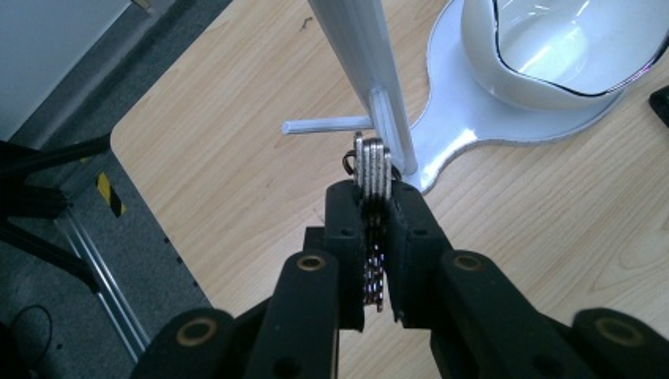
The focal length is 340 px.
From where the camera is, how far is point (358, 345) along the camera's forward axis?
1.021ft

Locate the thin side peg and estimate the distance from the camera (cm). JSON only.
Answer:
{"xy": [324, 123], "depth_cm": 18.4}

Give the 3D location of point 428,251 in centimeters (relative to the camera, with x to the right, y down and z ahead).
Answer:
(2.1, 1.4, 7.8)

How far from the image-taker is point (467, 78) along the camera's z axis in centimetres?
30.7

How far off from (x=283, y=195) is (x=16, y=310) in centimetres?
148.5

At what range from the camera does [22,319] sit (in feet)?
4.032

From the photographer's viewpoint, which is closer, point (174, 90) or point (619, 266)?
point (619, 266)

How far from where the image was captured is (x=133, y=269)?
1.124 meters

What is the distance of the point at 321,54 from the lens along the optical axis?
0.365 meters

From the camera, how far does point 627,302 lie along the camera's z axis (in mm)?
262

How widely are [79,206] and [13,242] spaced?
250mm

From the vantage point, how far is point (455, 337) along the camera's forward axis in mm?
71

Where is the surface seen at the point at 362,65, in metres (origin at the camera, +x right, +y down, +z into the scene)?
(0.010, -0.045, 0.123)

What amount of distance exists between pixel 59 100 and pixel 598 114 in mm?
1609

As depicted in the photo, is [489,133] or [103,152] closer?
[489,133]

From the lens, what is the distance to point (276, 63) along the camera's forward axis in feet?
1.243

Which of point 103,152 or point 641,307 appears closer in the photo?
point 641,307

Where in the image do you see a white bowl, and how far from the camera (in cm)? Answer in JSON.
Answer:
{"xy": [559, 48], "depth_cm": 28.7}

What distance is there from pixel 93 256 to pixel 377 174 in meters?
1.390
